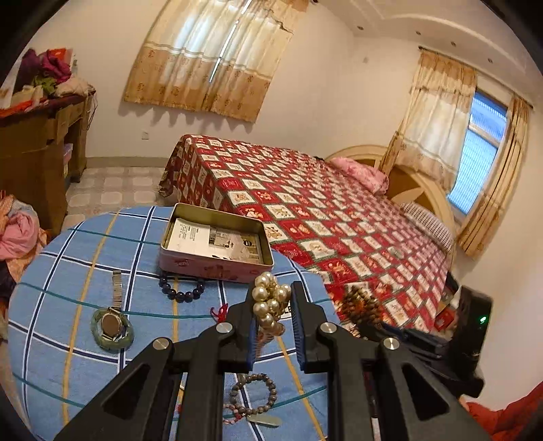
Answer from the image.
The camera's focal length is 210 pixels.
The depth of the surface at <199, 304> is 30.1 cm.
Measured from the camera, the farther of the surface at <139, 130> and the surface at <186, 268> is the surface at <139, 130>.
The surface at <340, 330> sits 7.5 cm from the camera.
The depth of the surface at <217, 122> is 197.3 cm.
